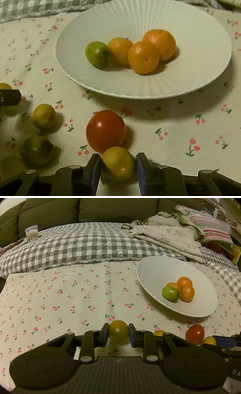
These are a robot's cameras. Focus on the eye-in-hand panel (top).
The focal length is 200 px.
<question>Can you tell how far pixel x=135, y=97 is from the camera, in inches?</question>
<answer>It's about 6.6in away.</answer>
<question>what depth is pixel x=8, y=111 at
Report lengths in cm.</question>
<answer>Somewhere near 22.8cm.</answer>
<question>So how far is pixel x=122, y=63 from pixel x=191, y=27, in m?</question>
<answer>Around 0.115m, point to point.</answer>
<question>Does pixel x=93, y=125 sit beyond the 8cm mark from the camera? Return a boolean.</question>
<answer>true</answer>
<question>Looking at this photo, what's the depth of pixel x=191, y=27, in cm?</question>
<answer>Pixel x=191, y=27 sits about 25.9cm away.</answer>
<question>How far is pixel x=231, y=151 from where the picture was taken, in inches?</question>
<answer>About 6.5in.</answer>
